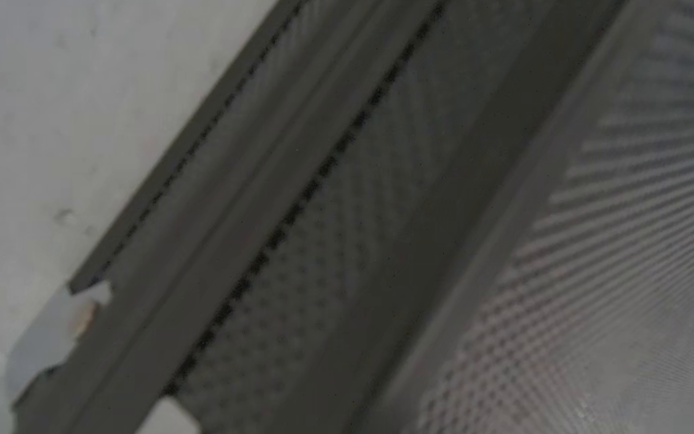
Has the spot at (174,47) got more than 4.1 cm of space between it and the camera? Yes
What's the distance to the spot at (204,133) from the camera position in centimeters? Round it. Leave out the unit. 7
Now find how far the spot at (3,64) is from the spot at (212,76). (Unit: centimeters) Round it. Leave out the unit. 3
Need depth of the spot at (212,76) from the camera. (Unit: centimeters) Round it. Leave out the unit. 8
Depth to the spot at (45,287), please. (Unit: centimeters) Round it. Leave out the unit. 7
